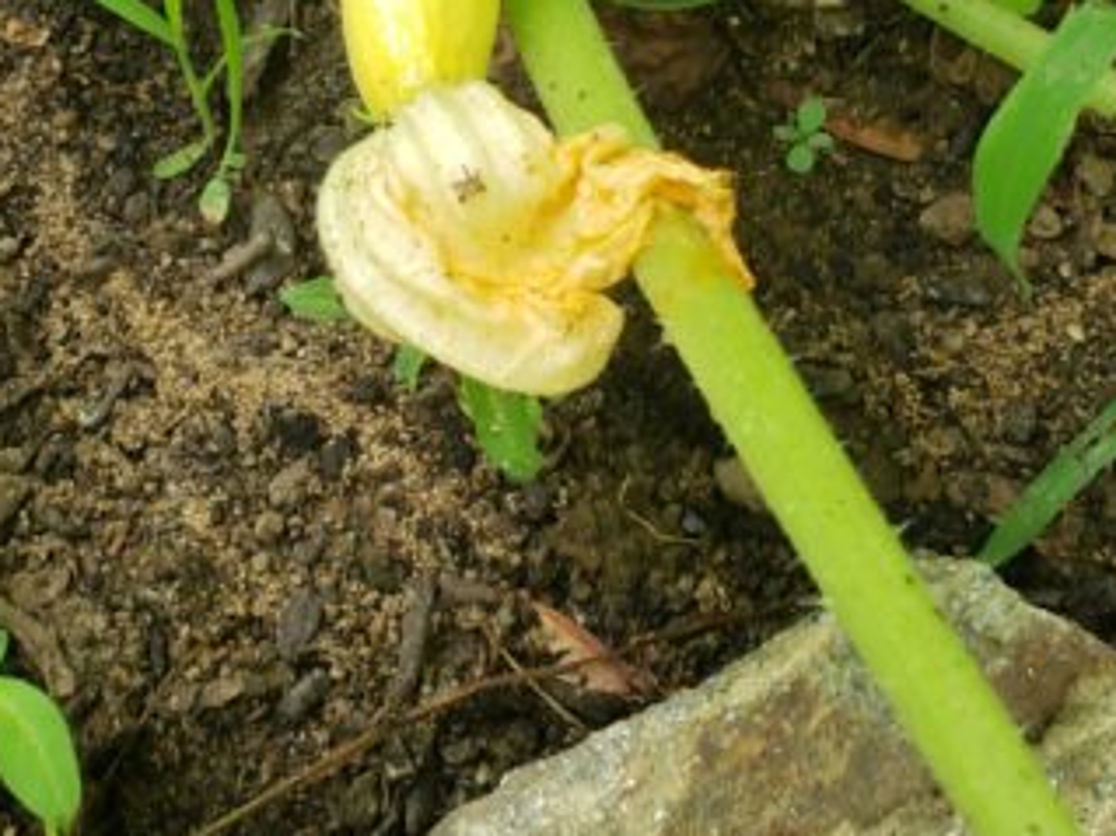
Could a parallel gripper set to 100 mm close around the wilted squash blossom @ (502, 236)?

Yes

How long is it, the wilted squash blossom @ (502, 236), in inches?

3.1 in

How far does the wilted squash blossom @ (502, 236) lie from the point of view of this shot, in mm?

726 mm

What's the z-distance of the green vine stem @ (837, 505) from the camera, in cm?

68.8 cm

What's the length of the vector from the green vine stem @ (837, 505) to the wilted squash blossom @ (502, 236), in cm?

8.3 cm

